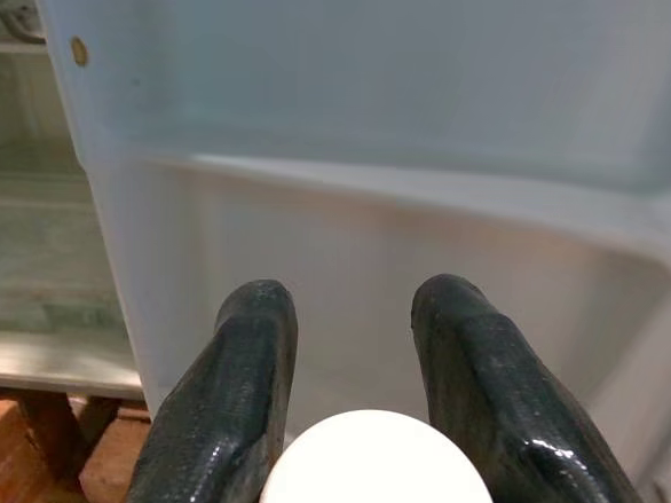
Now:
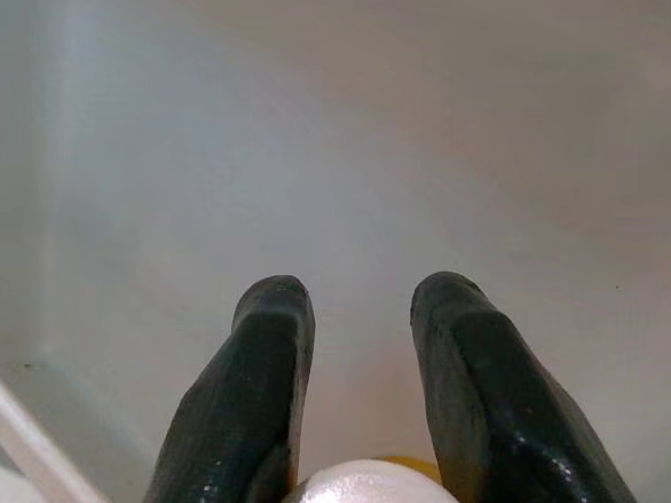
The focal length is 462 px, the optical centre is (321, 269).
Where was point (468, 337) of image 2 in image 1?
on the gripper
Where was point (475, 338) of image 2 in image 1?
on the gripper
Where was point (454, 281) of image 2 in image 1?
on the gripper
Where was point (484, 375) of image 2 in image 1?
on the gripper
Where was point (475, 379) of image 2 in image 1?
on the gripper
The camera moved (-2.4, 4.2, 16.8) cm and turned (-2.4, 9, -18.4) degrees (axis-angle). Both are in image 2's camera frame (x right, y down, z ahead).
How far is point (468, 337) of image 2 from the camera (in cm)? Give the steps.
Same point in image 1: it moves with the camera, so can't triangulate
Estimated depth ~ 7.0 cm
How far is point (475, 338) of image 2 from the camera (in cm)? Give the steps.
Same point in image 1: it moves with the camera, so can't triangulate
Estimated depth ~ 6.9 cm
